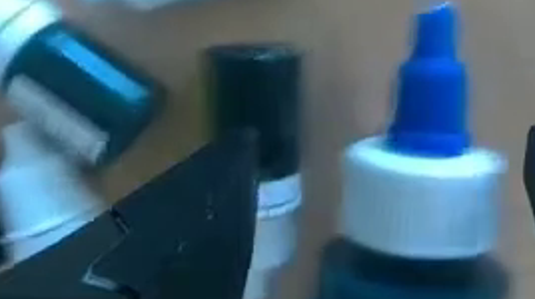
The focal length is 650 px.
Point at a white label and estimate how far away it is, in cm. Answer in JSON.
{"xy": [32, 100], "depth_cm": 11.6}
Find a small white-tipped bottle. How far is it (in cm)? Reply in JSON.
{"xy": [50, 204], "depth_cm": 11.9}
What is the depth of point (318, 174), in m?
0.13
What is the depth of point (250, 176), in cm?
9.7
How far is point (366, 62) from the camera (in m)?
0.13
